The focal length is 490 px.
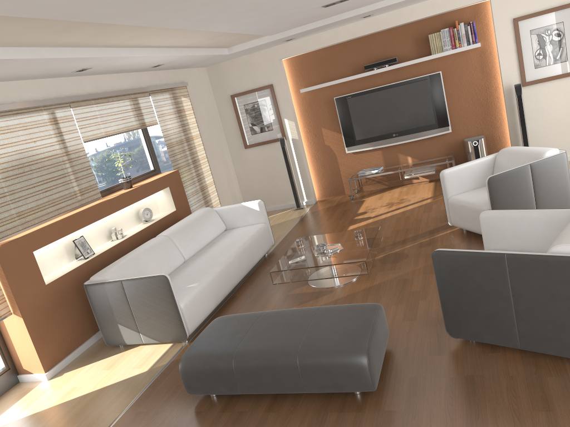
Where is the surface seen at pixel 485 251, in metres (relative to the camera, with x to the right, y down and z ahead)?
(1.15, 0.22, 2.83)

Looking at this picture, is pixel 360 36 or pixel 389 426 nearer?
pixel 389 426

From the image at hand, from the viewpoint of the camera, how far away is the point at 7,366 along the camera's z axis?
4.22 metres

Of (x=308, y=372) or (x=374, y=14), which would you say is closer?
(x=308, y=372)

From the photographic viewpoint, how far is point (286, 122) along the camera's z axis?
7.75 m

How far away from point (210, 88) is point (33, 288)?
15.3ft

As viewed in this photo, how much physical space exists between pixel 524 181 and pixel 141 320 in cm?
360

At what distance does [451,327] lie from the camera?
3.16m

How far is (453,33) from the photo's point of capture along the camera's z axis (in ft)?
22.1

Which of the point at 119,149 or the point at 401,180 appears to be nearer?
the point at 119,149

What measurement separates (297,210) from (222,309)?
3.33m

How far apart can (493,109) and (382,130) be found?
1579mm

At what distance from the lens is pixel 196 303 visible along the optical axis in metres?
4.31

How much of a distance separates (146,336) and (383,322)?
2129mm

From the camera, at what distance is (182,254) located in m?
5.25

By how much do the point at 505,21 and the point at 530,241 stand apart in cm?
427

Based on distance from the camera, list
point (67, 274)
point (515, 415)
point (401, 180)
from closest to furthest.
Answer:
point (515, 415), point (67, 274), point (401, 180)

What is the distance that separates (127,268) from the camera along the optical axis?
178 inches

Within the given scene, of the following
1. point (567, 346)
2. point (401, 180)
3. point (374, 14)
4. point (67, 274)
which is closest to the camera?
point (567, 346)

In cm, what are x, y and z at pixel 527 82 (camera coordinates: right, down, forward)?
(321, -174, 653)

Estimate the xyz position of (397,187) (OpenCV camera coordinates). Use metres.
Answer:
(1.74, -0.40, 7.65)

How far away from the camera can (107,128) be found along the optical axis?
549cm

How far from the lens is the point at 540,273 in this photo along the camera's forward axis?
2642 millimetres
